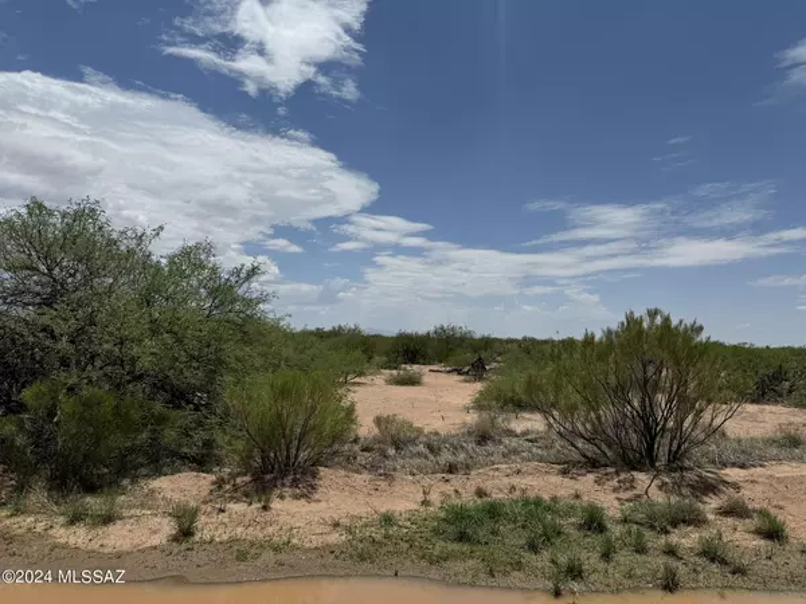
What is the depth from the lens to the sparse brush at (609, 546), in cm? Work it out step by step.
Edges: (608, 533), (608, 562)
Actual size across the line of sight ≈ 33.7 cm
Size in pixels = 562 - 533 = 29 px
Focal length ≈ 620 px
Depth = focal length · actual size / size in pixels = 620 · 33.7 / 29 = 720.5 cm
